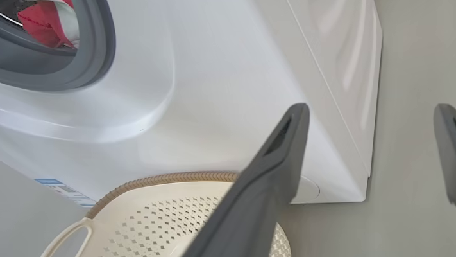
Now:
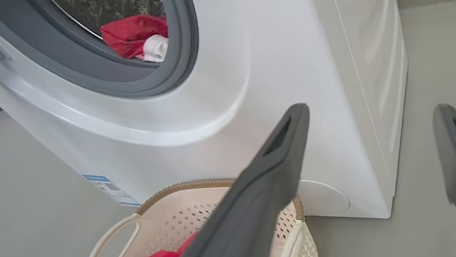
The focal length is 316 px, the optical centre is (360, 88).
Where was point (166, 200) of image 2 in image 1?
[119, 201]
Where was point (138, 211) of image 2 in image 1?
[88, 215]
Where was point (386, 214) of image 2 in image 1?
[360, 197]
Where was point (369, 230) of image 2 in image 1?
[345, 214]
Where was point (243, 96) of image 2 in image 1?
[174, 79]
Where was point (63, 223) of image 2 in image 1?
[27, 229]
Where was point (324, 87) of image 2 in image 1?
[264, 63]
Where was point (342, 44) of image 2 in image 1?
[281, 9]
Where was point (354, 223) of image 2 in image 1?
[329, 208]
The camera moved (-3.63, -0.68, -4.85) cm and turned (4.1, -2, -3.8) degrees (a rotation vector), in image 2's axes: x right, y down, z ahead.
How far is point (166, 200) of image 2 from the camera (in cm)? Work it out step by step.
Match in image 1: (119, 201)
Lens distortion: too large to triangulate
Estimated depth ≈ 50.3 cm
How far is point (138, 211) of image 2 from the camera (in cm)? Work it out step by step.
Match in image 1: (88, 215)
Lens distortion: too large to triangulate
Estimated depth ≈ 47.9 cm
